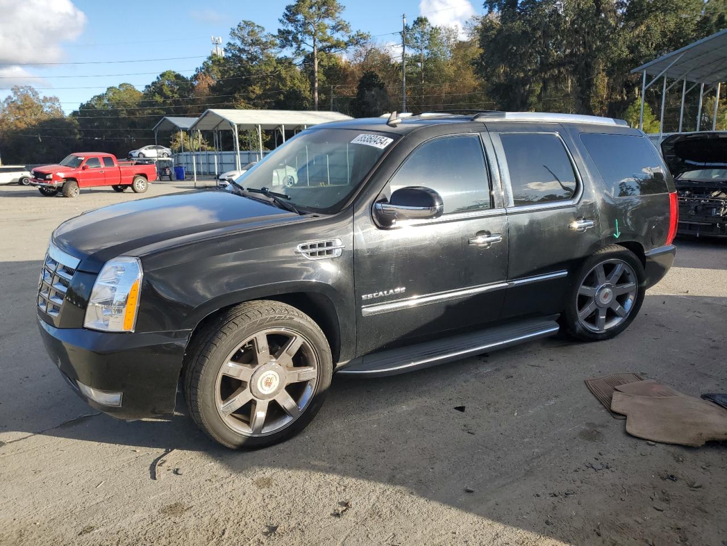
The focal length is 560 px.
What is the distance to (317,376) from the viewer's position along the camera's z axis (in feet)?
10.9

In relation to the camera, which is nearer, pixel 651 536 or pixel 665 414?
pixel 651 536

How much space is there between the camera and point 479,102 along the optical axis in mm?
60625

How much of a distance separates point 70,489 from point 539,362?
11.1 ft

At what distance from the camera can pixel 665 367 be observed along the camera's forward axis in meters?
4.40

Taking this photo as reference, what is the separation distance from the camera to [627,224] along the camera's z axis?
4762 mm

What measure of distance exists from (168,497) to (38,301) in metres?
1.47

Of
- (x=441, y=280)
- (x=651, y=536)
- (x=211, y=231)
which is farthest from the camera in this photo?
(x=441, y=280)

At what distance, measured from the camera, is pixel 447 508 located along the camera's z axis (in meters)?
2.69

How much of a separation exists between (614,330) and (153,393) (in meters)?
3.91

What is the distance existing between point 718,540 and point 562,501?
659 mm

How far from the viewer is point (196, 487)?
9.37 feet

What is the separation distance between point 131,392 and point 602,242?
3.69 m

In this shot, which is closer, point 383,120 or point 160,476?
point 160,476

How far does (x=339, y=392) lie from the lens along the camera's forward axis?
3.96m

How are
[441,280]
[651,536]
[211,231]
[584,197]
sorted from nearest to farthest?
[651,536], [211,231], [441,280], [584,197]

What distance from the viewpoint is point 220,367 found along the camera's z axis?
298 centimetres

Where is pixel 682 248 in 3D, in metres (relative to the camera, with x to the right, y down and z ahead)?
(5.49, -0.43, 9.63)

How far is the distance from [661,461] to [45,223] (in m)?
14.7

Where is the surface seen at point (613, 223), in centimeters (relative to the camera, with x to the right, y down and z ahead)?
(208, -41, 466)

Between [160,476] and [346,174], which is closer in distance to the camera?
[160,476]

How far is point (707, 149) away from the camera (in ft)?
31.8

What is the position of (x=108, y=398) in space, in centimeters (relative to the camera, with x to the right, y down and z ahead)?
(-131, 65, 288)
